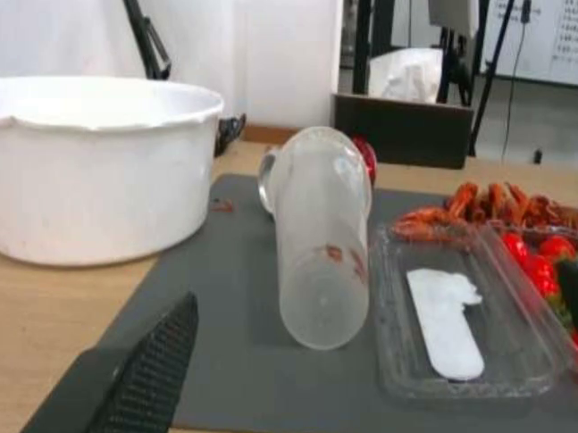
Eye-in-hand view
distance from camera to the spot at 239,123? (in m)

Maybe 0.787m.

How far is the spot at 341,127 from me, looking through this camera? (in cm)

I'd estimate 71.1cm.

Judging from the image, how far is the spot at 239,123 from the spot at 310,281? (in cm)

~54.8cm

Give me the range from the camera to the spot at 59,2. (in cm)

The spot at 59,2 sits about 82.0cm away.

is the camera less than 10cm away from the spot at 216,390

No.

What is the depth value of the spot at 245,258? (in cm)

Close to 39.8cm.

